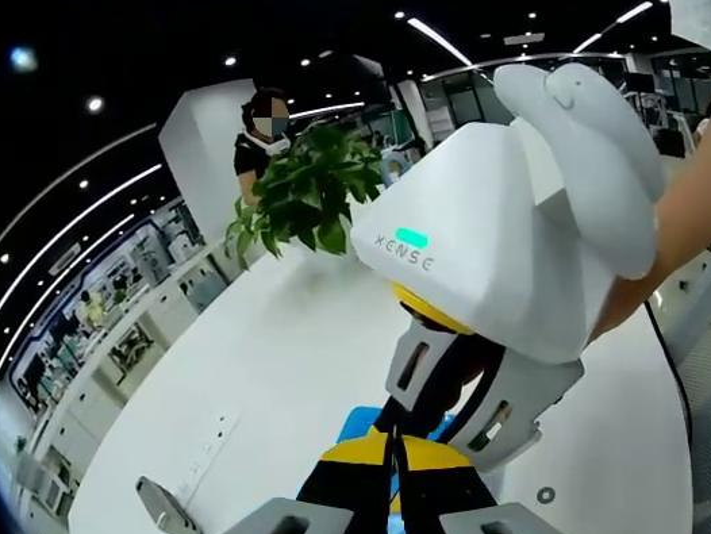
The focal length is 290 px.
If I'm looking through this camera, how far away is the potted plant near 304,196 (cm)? Maybe 51.4 centimetres.
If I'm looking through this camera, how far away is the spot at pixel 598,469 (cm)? Maybe 12.4 centimetres.
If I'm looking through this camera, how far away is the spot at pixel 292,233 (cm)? Maybe 58.1 centimetres.
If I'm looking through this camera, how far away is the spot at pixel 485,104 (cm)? Maybe 467.3 centimetres.
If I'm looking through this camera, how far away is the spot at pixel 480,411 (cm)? Maybe 9.6 centimetres.
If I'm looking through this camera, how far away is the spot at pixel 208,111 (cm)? Maybe 236.5 centimetres.
